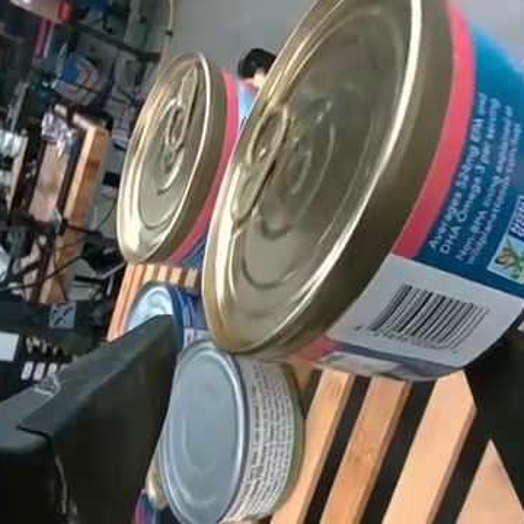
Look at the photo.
<question>lateral offset of the can located at x=197, y=106 from the gripper fingers? In millimetres, please. Digits only. Positive means left.</question>
<answer>42</answer>
<question>How far off is the can located at x=197, y=106 from whoever took this picture? In millimetres, please. Digits only.</question>
<answer>173</answer>
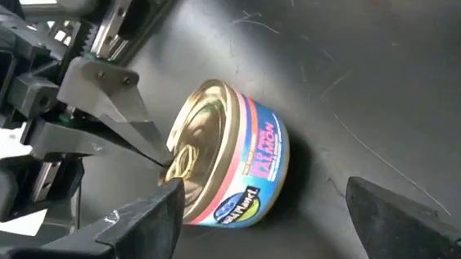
<question>lateral offset of the blue-and-red label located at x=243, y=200 from the gripper fingers? In millimetres, please. Digits only. Positive means left.</question>
<answer>12</answer>
<question>How far off is the can from whoever took this picture? In millimetres, please. Digits only.</question>
<answer>133</answer>
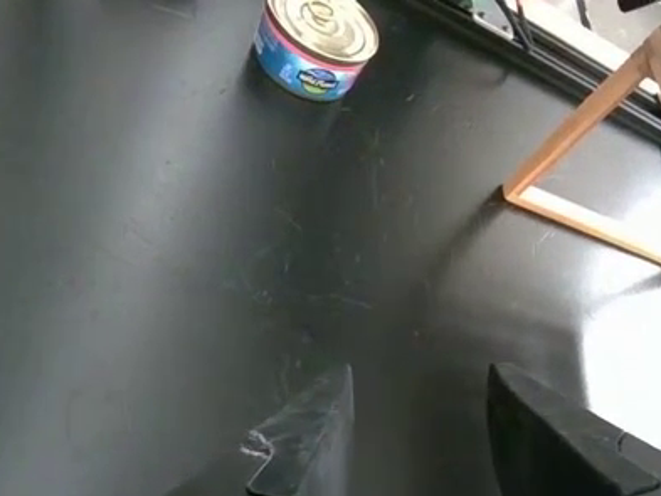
<question>lateral offset of the silver lid located at x=327, y=26 from the gripper fingers? In millimetres, please. Digits only. Use signs: + is left.</question>
<answer>47</answer>
<question>How far off is the silver lid located at x=327, y=26 from whoever took this picture? In millimetres, please. Digits only.</question>
<answer>386</answer>
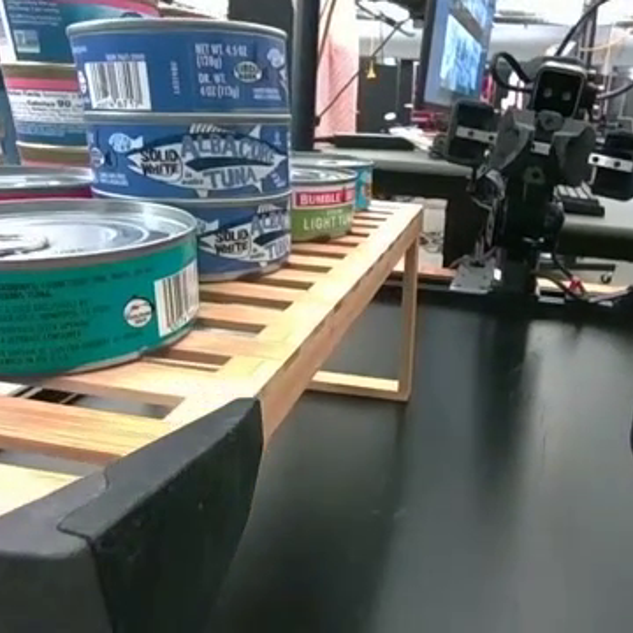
<question>lateral offset of the blue-and-red labelled tin located at x=180, y=64 from the gripper fingers? In millimetres, please. Digits only. Count left as positive.</question>
<answer>89</answer>
<question>How far off is the blue-and-red labelled tin located at x=180, y=64 from whoever took this picture? In millimetres, please. Digits only.</question>
<answer>202</answer>
